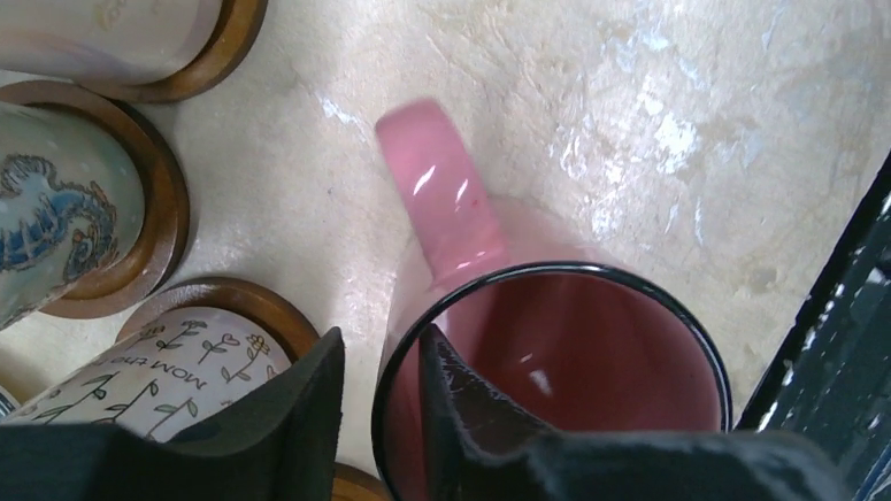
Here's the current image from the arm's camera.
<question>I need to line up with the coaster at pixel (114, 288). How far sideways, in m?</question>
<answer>Roughly 0.131 metres to the left for the coaster at pixel (114, 288).</answer>
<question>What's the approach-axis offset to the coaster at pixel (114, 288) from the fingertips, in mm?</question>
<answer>About 60 millimetres.</answer>
